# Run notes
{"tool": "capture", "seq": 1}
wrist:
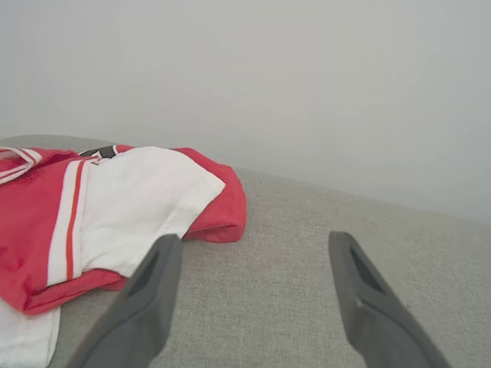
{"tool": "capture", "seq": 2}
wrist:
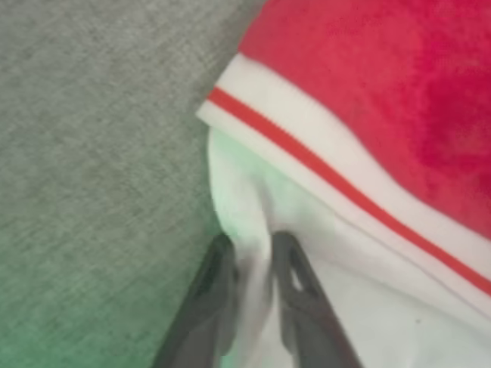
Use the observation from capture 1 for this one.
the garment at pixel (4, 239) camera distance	24 centimetres.
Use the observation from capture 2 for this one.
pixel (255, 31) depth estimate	8 centimetres.
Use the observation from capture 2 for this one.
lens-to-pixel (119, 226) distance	8 centimetres.
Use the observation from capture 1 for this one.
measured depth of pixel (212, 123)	66 centimetres.
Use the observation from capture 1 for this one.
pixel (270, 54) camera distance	59 centimetres.
